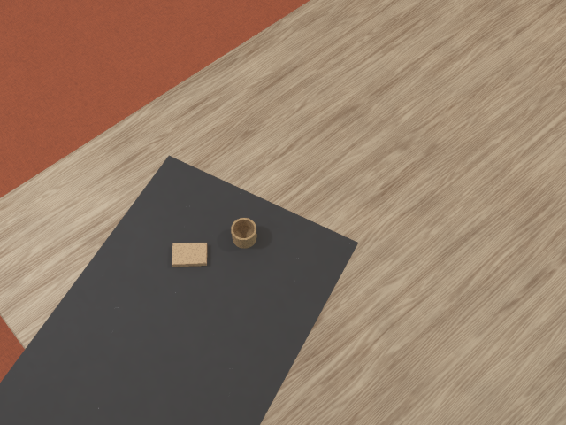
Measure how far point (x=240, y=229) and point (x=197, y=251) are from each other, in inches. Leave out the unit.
3.2
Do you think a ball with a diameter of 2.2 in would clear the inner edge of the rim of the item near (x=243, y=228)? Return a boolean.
false
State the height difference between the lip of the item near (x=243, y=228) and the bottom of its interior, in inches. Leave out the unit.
1.0
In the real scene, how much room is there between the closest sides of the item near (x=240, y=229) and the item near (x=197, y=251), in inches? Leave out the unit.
1.6
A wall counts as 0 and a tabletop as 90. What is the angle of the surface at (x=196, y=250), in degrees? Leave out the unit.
90
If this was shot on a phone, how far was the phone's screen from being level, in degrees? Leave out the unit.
30
